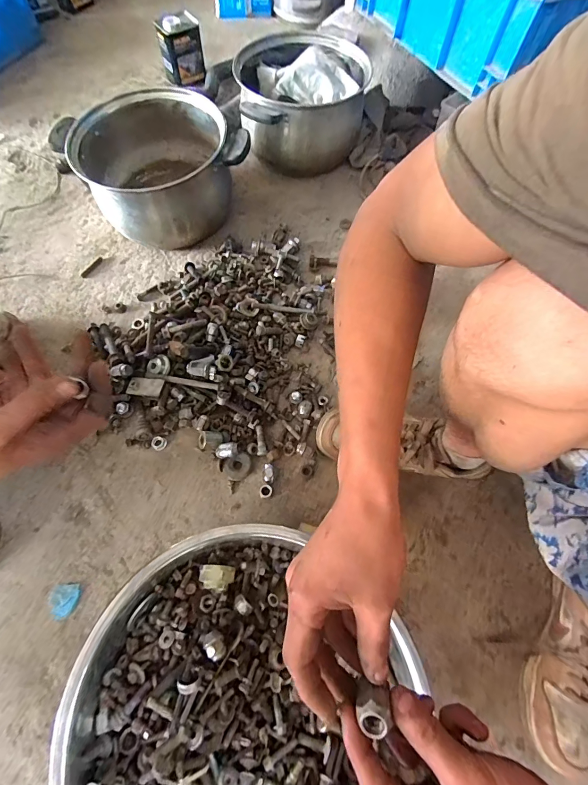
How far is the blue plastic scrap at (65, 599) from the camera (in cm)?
48.6
